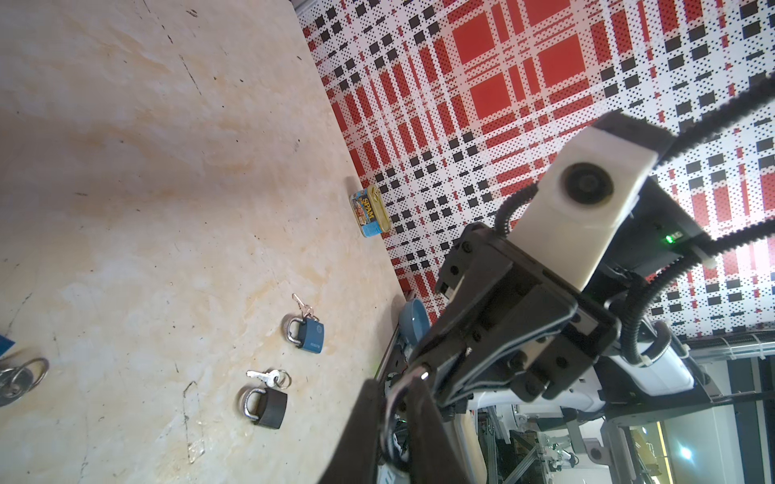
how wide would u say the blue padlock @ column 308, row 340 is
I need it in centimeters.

5.1

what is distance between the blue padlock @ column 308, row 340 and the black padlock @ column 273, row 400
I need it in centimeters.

7.6

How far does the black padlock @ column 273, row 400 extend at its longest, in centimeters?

4.5

